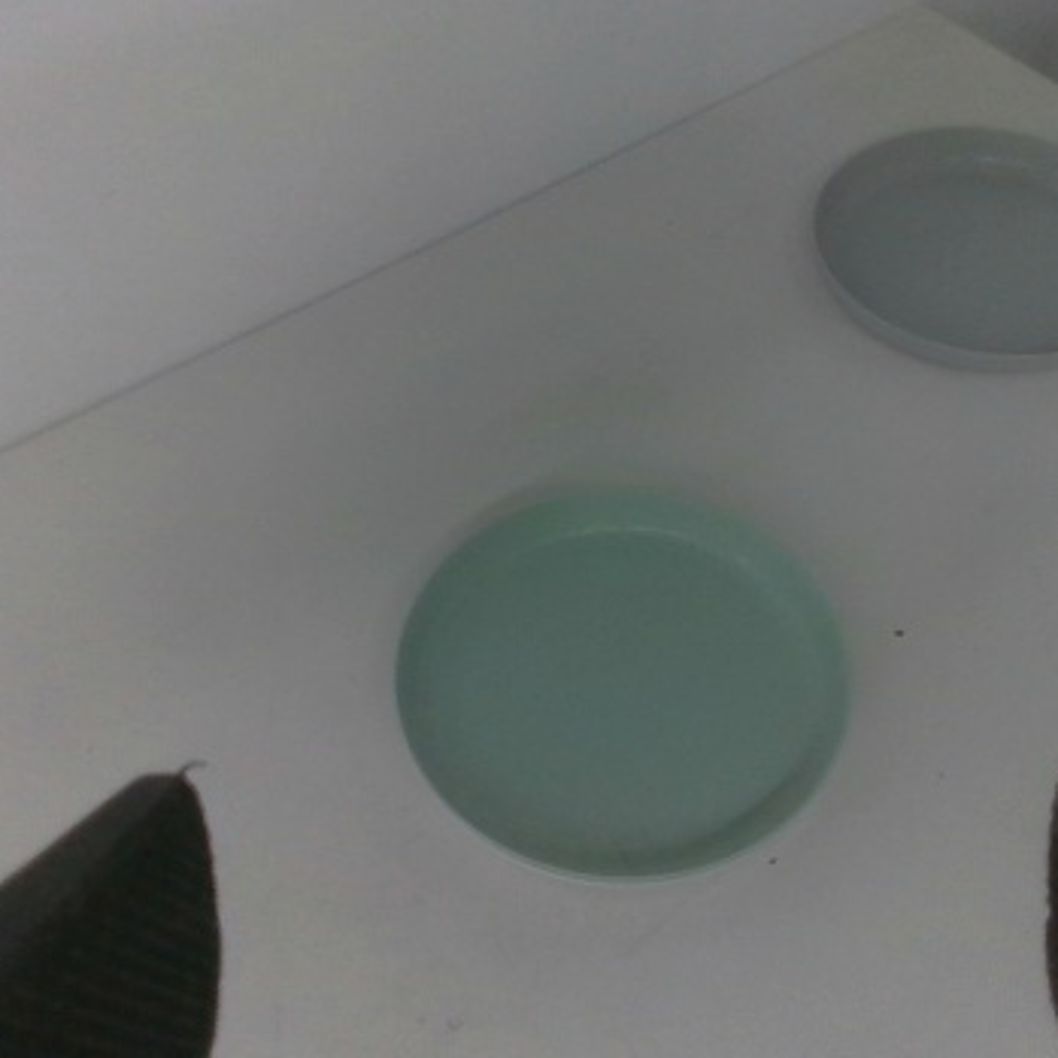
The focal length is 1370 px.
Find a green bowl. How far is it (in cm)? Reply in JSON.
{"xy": [622, 674], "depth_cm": 59.2}
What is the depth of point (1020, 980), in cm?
50.3
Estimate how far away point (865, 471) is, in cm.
66.1
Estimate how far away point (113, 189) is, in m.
0.619
